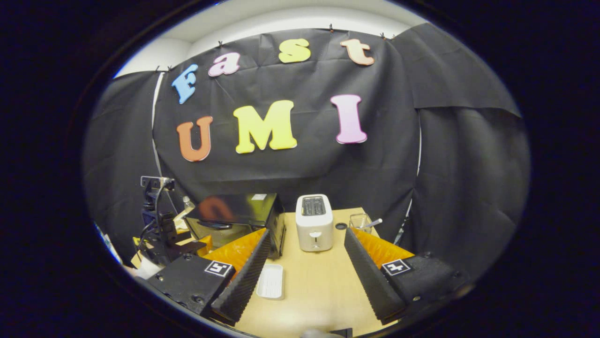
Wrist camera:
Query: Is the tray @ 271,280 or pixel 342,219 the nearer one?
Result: tray @ 271,280
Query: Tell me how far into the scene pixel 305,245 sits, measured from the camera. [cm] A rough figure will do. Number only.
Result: 46
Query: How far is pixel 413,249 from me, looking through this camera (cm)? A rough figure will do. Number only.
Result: 66
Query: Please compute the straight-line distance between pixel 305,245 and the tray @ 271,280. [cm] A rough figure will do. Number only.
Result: 19
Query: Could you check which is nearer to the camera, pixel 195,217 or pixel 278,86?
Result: pixel 195,217
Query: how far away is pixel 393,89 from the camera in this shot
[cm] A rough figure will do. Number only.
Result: 63
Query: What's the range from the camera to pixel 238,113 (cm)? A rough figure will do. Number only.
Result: 74
